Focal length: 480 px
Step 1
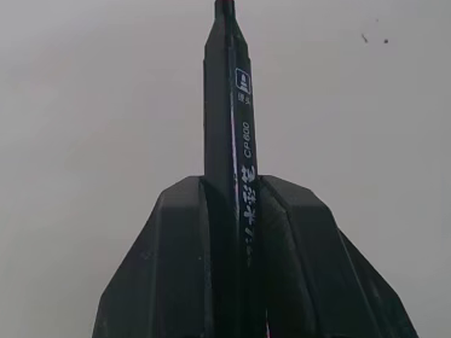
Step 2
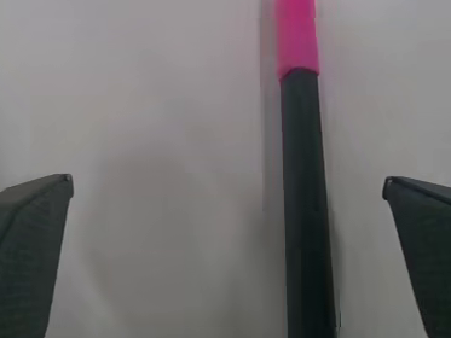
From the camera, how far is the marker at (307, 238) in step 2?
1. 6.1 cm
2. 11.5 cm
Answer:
2
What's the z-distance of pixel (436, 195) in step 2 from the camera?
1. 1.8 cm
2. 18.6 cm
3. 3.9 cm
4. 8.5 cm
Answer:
4
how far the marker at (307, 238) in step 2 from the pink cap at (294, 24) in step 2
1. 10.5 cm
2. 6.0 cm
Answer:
2
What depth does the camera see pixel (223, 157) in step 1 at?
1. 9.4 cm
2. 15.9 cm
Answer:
1
